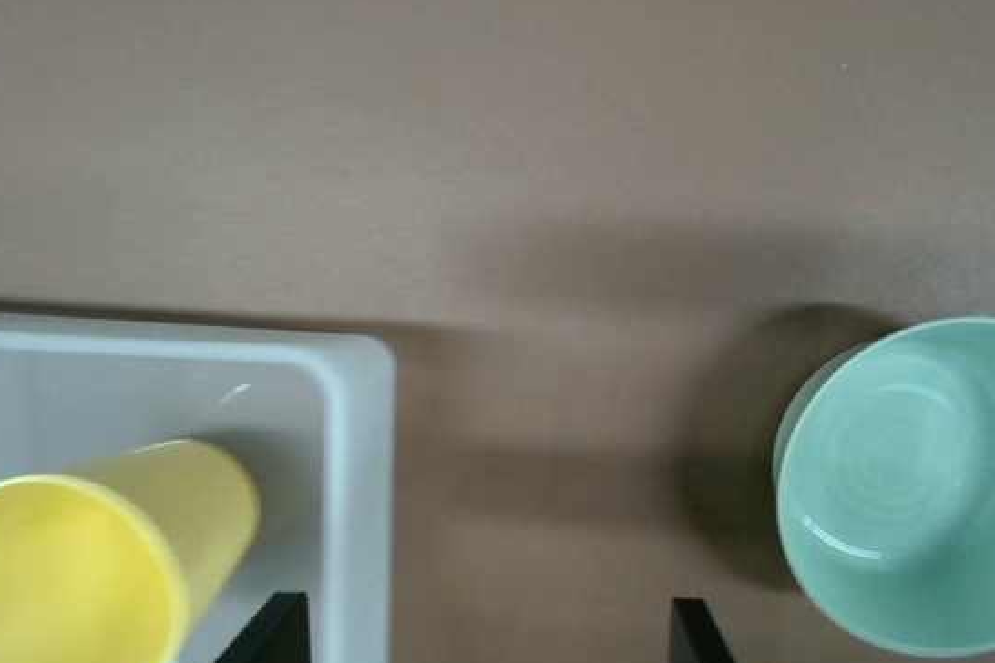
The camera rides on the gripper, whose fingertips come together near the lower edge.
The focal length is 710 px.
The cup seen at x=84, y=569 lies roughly 18.7 cm from the fingertips.
